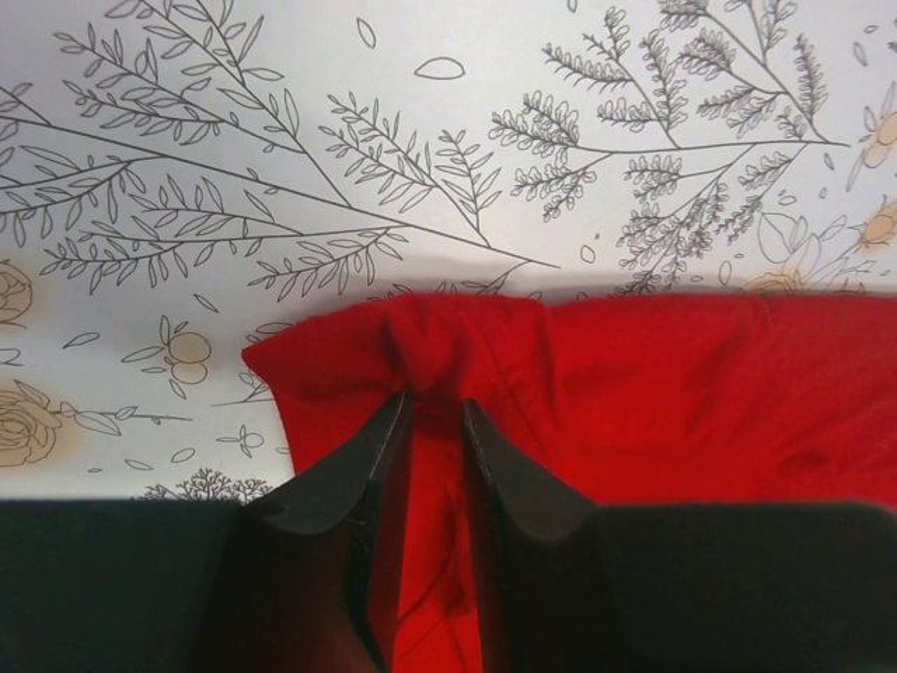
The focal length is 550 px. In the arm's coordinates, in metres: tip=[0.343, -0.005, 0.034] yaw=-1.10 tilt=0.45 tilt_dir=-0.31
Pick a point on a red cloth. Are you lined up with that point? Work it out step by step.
Red cloth: at (670, 398)
Going straight down, the gripper lands at: (426, 396)
Error right in the image ≈ 0.093 m
Error up in the image ≈ -0.027 m
Image right, in the arm's axes = (cos(yaw), sin(yaw)) = (cos(-1.10), sin(-1.10)) = (0.454, -0.891)
Image up, in the arm's axes = (-sin(yaw), cos(yaw)) = (0.891, 0.454)
Move = error right × image right + error up × image up = 0.093 × (0.454, -0.891) + (-0.027) × (0.891, 0.454) = (0.018, -0.095) m
Target = tip + move = (0.343, -0.005) + (0.018, -0.095) = (0.361, -0.100) m
Distance to move = √(0.018² + (-0.095)²) = 0.097 m
Lined up (within 0.02 m)? 0.097 ≥ 0.02, so no
